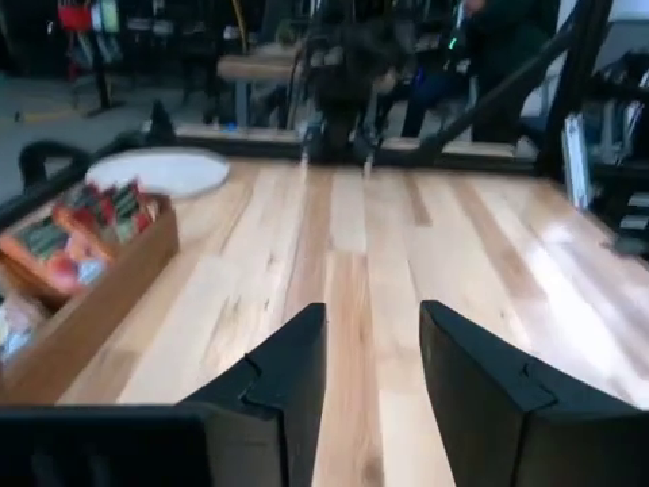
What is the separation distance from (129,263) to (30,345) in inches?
4.29

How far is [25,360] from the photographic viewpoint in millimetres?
268

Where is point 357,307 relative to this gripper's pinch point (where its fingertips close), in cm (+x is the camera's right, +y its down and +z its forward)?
(1.7, 3.8, 29.0)

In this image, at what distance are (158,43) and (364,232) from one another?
3.148 metres

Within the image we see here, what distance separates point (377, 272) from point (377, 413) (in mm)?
181

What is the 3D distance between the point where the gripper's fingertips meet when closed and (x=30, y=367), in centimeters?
26.0

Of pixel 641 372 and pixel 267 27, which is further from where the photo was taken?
pixel 267 27

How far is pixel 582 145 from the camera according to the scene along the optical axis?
685 mm

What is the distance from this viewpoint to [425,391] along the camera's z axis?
314mm

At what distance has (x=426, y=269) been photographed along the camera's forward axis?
46.3 centimetres

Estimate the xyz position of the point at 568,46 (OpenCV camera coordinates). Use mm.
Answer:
(387, -311, 680)

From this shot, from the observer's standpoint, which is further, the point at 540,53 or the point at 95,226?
the point at 540,53

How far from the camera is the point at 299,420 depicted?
0.071m

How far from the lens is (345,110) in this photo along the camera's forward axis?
69.8 centimetres

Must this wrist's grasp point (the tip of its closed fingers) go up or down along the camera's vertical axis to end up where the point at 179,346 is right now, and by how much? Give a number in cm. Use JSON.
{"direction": "down", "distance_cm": 6.0}

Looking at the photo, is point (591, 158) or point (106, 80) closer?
point (591, 158)

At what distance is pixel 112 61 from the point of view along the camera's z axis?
11.061 feet

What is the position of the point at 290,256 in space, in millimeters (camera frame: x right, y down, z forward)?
(-36, 14, 472)

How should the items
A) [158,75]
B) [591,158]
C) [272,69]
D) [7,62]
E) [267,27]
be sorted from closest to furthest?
[591,158]
[272,69]
[267,27]
[158,75]
[7,62]

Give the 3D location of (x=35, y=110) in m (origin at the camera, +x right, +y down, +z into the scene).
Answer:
(-2.532, -1.169, 3.897)

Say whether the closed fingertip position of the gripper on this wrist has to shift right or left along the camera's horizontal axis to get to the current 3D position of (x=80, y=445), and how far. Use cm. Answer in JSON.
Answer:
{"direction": "left", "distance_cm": 3.3}

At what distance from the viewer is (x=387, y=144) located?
785 millimetres

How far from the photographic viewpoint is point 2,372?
26.0 centimetres

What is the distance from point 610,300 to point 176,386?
0.408 meters

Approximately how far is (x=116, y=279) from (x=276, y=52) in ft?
6.648

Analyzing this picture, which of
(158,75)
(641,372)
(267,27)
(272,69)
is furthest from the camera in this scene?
(158,75)

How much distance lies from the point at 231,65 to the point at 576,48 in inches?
62.88
